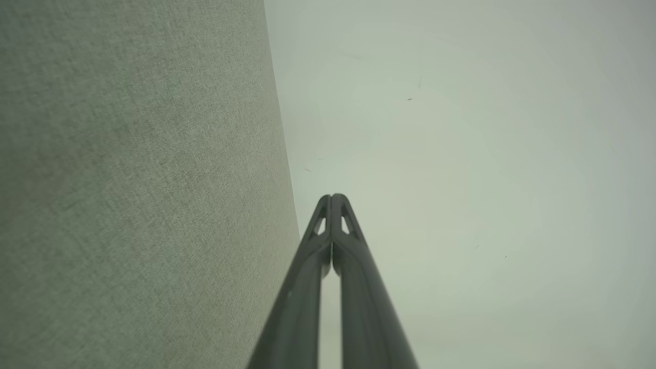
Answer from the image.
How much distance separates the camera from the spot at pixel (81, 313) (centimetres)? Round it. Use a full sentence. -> The spot at pixel (81, 313) sits 12 cm from the camera.
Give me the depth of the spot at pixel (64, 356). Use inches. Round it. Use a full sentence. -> From where the picture was taken, the spot at pixel (64, 356) is about 4 in away.
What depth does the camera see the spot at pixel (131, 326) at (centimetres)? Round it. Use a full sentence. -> In this image, the depth of the spot at pixel (131, 326) is roughly 15 cm.
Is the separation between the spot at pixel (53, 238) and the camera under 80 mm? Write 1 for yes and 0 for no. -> 0
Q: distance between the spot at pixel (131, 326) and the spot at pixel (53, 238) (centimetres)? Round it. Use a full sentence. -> The segment joining the spot at pixel (131, 326) and the spot at pixel (53, 238) has a length of 7 cm.
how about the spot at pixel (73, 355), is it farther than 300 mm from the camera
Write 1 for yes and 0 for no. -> 0
